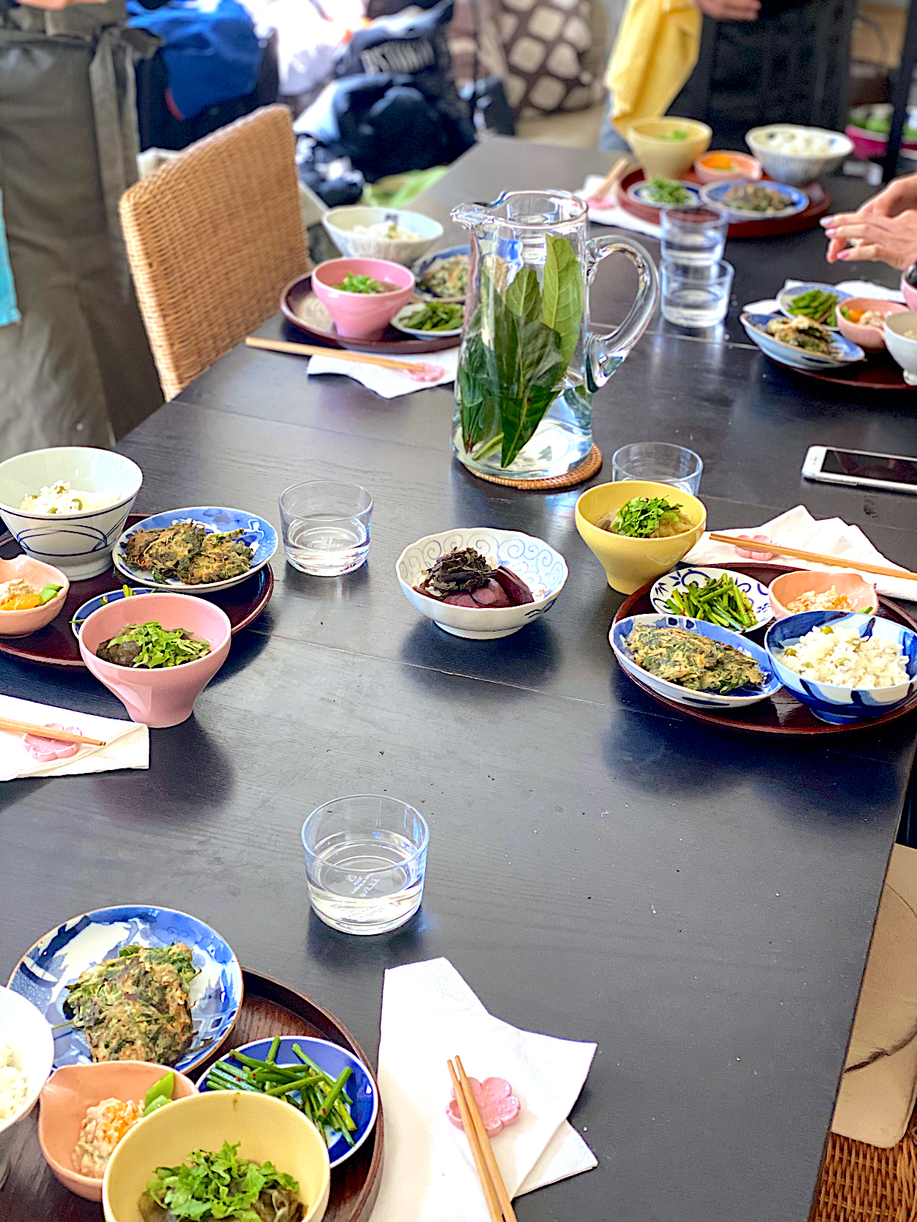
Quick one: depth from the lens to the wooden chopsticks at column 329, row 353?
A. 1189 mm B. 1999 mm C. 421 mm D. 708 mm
B. 1999 mm
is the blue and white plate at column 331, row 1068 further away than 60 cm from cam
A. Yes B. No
A. Yes
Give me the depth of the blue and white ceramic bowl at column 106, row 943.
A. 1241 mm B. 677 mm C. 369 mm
A. 1241 mm
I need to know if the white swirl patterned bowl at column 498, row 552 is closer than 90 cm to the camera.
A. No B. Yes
A. No
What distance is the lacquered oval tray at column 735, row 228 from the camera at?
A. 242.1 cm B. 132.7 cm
A. 242.1 cm
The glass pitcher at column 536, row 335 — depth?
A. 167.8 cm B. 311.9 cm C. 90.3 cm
A. 167.8 cm
